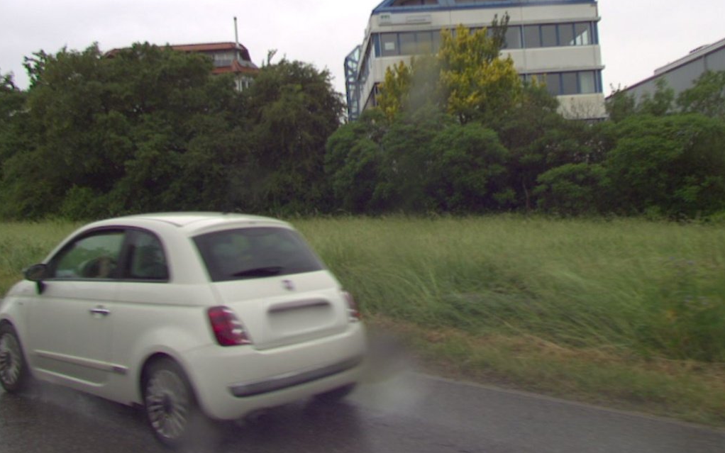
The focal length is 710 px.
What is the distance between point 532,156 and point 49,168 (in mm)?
28776

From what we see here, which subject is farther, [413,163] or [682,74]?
[682,74]

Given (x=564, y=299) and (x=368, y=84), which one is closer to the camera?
(x=564, y=299)

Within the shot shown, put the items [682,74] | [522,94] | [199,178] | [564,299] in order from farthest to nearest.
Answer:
[682,74] → [199,178] → [522,94] → [564,299]

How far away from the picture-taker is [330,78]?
137 ft

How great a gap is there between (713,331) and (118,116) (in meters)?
35.9

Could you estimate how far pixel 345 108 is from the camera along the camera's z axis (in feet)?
128

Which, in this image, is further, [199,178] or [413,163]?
[199,178]

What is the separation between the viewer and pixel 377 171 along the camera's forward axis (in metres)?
31.3

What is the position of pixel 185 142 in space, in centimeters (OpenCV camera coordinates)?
(-947, -438, 3785)

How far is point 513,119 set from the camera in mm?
32464

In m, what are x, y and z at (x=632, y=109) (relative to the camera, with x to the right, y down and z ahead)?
(12.47, -5.26, 32.55)

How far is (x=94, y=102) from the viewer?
36.8 meters

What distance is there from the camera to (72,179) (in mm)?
39908

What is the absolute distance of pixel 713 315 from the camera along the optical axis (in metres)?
5.58

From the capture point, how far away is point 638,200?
29.5m

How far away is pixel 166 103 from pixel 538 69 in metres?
24.1

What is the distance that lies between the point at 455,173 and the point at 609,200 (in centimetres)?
681

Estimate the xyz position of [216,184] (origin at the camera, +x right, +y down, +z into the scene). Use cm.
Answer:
(-750, -212, 3643)

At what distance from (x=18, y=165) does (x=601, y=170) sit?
30669 mm

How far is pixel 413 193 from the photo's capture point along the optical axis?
3012 cm

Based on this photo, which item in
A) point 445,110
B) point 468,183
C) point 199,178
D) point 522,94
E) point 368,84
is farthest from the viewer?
point 368,84

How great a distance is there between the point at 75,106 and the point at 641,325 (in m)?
36.0
